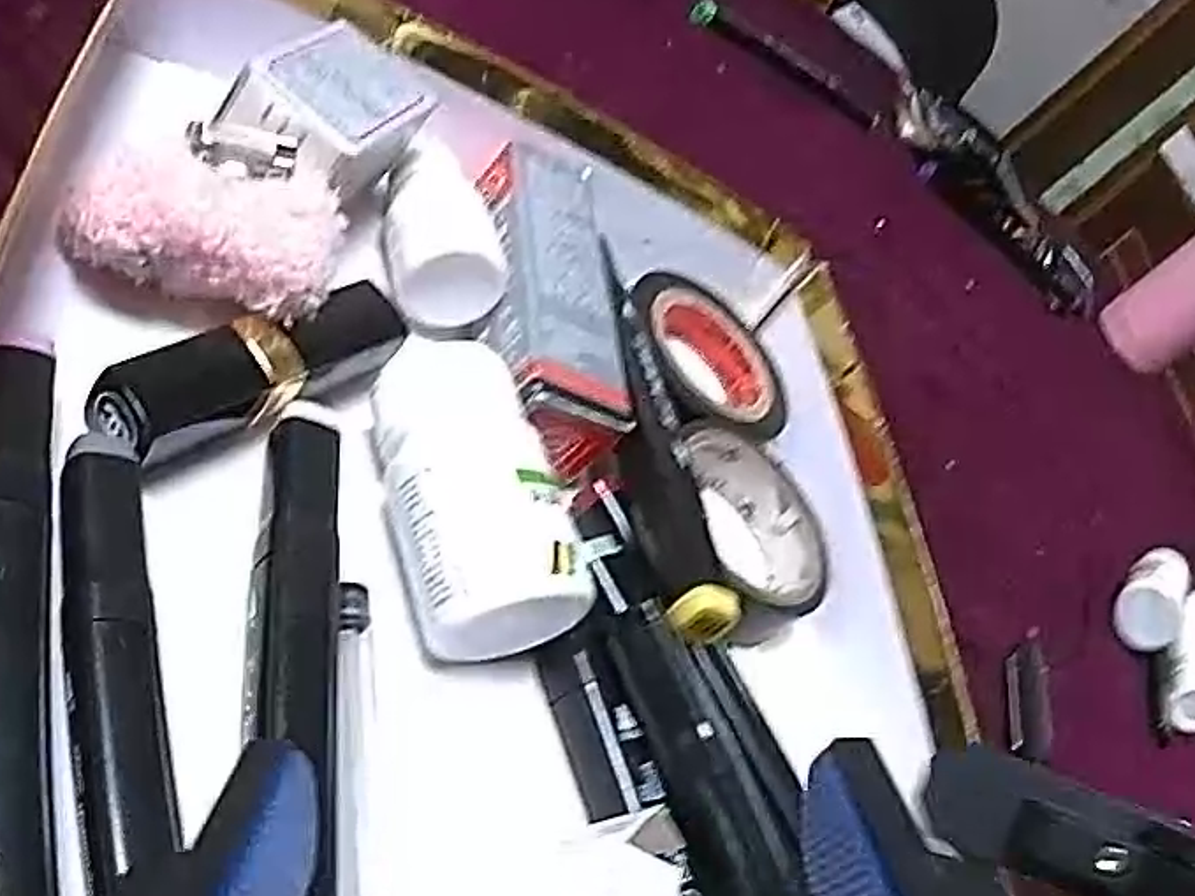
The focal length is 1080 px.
Question: What horizontal direction, left or right, takes the small box at [558, 340] to the pink puff at [168, 220] in this picture?
Answer: Left

Question: In relation to the pink puff at [168, 220], is the white bottle at [479, 521] right or left in the image?
Answer: Right

Question: Down or up: in the picture, where is the white bottle at [479, 521] compared with the small box at [558, 340]?
Answer: Down

Question: width of the white bottle at [479, 521] less than 1 centimetre?
Answer: No

Question: Judging by the image, which way, down or up, should the white bottle at [479, 521] go to reach the pink puff at [168, 220]?
Answer: Up

